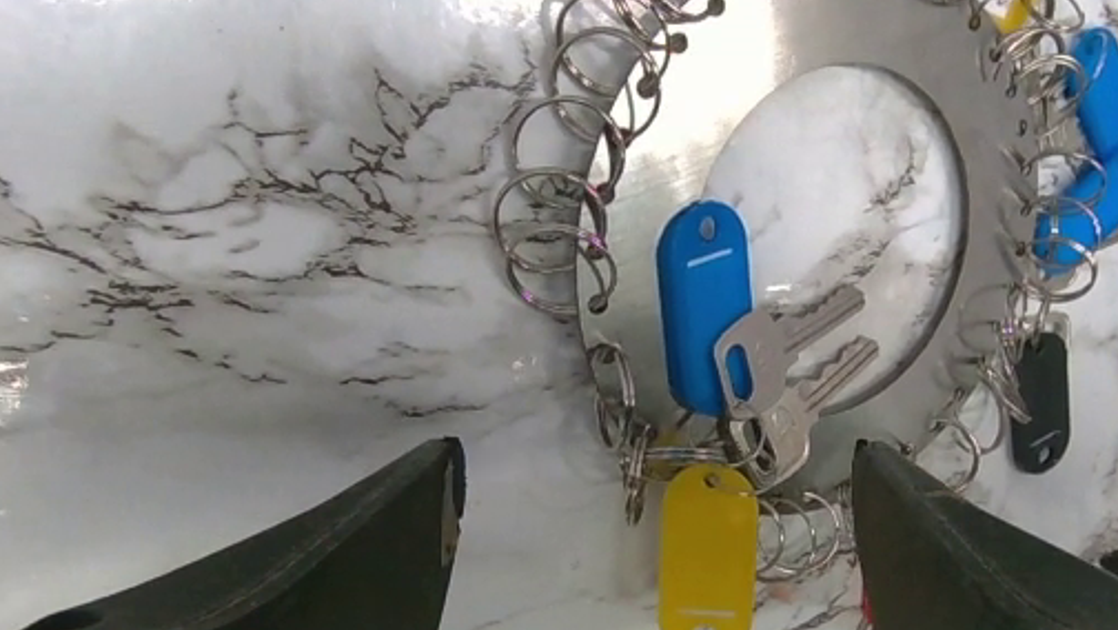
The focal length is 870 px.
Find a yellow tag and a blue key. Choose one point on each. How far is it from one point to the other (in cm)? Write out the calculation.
Yellow tag: at (708, 511), depth ≈ 19.6 cm
Blue key: at (702, 251), depth ≈ 18.8 cm
Offset across the image ≈ 5.8 cm
Depth offset = 19.6 − 18.8 = 0.8 cm
Distance = √(offset across the image² + depth offset²) = √(5.8² + 0.8²) = 5.9 cm
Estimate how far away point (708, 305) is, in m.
0.19
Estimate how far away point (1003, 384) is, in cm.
25.9
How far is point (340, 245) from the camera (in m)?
0.16
